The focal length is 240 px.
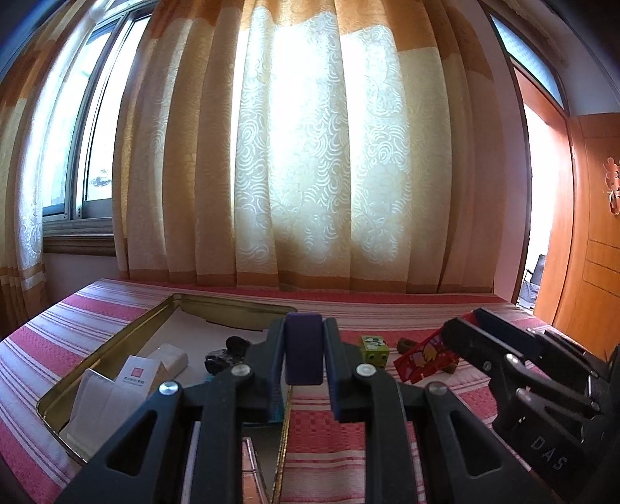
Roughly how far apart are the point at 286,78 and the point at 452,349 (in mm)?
561

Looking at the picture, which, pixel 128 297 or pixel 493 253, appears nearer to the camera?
pixel 128 297

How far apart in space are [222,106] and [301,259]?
370 millimetres

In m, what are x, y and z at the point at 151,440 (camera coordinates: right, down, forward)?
(-0.042, 0.048, 0.041)

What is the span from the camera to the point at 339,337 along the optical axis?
0.10m

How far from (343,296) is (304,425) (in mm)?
354

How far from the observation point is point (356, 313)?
0.43 meters

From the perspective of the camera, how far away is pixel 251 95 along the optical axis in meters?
0.37

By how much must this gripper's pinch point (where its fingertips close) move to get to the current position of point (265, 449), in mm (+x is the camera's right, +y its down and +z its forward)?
(-30, 113, 16)

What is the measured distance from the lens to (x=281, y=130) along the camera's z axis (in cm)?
45.1

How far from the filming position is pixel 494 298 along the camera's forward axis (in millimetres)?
538

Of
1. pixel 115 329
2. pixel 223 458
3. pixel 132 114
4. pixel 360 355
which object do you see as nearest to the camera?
pixel 223 458

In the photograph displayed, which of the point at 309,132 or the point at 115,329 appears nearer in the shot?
the point at 115,329

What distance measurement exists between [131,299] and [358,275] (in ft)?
1.65

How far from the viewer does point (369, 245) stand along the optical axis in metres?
0.52

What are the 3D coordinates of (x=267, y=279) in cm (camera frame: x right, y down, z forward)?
(-7.7, 3.2, 50.9)

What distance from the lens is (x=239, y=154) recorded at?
16.24 inches

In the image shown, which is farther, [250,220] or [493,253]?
[493,253]

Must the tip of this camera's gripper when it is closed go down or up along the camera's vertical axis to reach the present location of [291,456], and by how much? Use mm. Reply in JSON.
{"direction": "down", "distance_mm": 121}

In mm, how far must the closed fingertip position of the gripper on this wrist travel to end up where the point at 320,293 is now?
395

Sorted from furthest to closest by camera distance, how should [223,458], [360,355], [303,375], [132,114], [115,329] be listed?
[132,114] → [115,329] → [303,375] → [360,355] → [223,458]

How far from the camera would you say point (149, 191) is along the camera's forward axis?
415mm

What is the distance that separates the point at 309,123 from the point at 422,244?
38.2cm

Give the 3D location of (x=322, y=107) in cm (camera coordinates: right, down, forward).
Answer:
(4.0, -32.2, 40.6)

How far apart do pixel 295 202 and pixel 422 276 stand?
36.6 cm

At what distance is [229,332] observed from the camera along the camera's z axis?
1.056ft

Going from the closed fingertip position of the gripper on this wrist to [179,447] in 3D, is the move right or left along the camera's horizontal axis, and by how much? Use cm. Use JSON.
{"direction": "left", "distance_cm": 3.7}
